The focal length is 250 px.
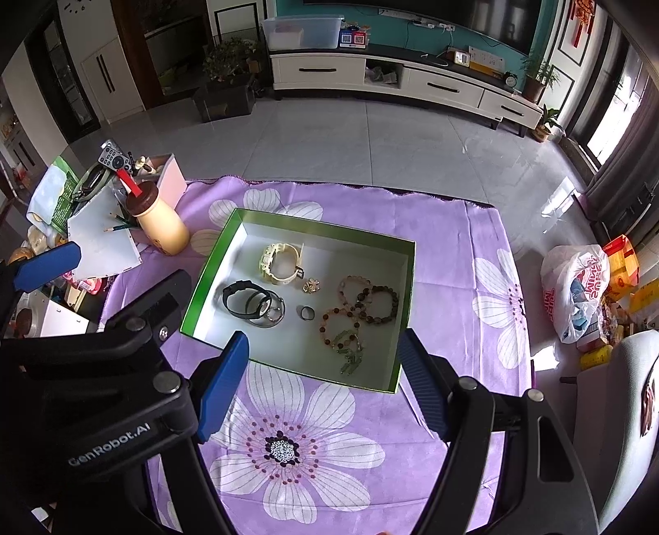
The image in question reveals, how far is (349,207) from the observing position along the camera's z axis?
45.7cm

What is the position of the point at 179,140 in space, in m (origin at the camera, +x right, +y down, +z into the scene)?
(-0.968, -0.827, 1.291)

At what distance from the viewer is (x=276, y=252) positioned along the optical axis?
1.303 ft

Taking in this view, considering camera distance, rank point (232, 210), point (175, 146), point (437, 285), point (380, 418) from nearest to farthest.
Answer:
point (380, 418)
point (437, 285)
point (232, 210)
point (175, 146)

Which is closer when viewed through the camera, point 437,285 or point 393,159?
point 437,285

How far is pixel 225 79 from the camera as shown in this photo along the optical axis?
1289mm

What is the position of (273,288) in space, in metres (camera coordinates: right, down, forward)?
(-0.085, 0.032, 0.380)

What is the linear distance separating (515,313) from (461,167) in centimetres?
109.5

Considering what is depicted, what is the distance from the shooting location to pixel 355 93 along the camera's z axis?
4.649ft

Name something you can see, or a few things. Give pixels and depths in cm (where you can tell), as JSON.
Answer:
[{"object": "grey chair", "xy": [626, 371]}, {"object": "bracelets", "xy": [372, 302]}, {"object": "green pendant", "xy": [350, 359], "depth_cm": 33.1}, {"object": "box", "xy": [324, 232], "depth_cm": 36.8}]

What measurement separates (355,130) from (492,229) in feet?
3.612

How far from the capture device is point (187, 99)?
1622 mm

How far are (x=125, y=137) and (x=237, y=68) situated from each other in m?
1.144

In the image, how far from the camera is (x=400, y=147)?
47.96 inches

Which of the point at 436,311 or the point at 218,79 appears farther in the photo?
the point at 218,79

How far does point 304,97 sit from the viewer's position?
1.475 meters

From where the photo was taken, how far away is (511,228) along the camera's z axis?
39.21 inches

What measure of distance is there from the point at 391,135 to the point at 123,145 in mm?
2027
